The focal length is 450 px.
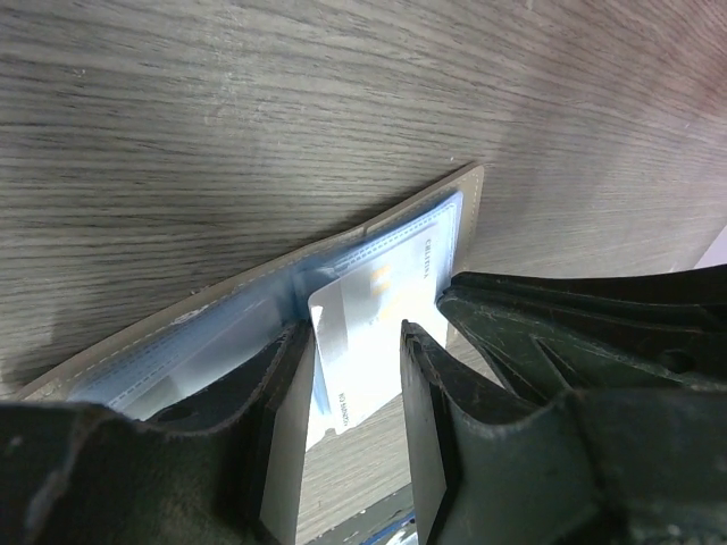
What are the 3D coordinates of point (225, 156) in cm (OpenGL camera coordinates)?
(-3.3, 2.8, -10.4)

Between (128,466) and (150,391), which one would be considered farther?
(150,391)

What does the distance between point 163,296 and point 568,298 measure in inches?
5.29

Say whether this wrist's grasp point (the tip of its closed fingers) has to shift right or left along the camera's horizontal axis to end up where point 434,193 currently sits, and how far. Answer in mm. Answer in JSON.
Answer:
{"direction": "right", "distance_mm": 28}

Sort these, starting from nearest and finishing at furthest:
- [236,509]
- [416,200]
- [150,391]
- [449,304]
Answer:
1. [236,509]
2. [150,391]
3. [416,200]
4. [449,304]

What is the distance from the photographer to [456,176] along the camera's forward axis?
160 mm

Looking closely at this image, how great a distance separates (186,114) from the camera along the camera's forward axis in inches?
3.70

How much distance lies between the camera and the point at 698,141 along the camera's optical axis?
1.011ft

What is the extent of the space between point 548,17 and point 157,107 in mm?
128

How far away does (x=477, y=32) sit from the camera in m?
0.131

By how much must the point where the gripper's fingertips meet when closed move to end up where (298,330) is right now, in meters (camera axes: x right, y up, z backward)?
(-0.016, 0.002, 0.016)

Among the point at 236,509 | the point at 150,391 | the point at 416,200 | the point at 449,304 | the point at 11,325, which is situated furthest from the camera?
the point at 449,304

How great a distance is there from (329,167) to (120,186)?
2.11 inches

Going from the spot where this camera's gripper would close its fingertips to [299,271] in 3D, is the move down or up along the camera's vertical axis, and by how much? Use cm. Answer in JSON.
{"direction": "up", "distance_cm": 1.9}

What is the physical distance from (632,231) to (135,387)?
1.122 ft

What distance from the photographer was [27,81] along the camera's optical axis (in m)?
0.075

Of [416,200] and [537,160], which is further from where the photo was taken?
[537,160]

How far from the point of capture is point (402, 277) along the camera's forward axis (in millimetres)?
158

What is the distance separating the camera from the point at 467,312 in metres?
0.172

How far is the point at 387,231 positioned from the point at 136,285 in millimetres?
76

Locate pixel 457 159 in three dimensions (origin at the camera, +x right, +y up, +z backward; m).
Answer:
(0.033, 0.041, -0.158)

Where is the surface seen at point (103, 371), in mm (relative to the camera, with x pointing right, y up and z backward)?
(-66, -25, -112)

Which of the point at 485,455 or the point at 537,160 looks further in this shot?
the point at 537,160

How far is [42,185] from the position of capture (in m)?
0.085

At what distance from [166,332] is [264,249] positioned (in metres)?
0.034

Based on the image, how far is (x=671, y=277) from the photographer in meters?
0.156

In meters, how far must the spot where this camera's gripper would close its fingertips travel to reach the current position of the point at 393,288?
0.021
